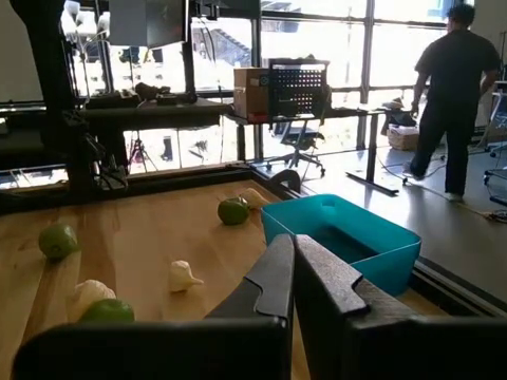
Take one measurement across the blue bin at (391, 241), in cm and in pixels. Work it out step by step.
Physical size ≈ 20.1 cm
Edges: (268, 205), (412, 265)
Size in the image = sqrt((412 - 268)^2 + (265 - 205)^2) = 156 px
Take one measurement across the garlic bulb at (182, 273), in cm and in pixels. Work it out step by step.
Physical size ≈ 3.3 cm
Edges: (178, 261), (187, 288)
Size in the image = sqrt((187 - 178)^2 + (288 - 261)^2) = 28 px
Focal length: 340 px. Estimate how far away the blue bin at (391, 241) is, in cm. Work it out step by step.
Depth = focal length * physical size / size in the image = 340 * 20.1 / 156 = 43.8 cm
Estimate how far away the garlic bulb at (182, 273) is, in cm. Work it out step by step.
Depth = focal length * physical size / size in the image = 340 * 3.3 / 28 = 40.1 cm
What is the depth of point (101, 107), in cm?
103.3
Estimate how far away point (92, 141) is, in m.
0.675
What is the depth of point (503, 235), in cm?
237.1
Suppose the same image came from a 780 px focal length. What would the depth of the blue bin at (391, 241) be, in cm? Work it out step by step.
Depth = focal length * physical size / size in the image = 780 * 20.1 / 156 = 100.5 cm
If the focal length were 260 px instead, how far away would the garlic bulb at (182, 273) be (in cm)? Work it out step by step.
Depth = focal length * physical size / size in the image = 260 * 3.3 / 28 = 30.6 cm
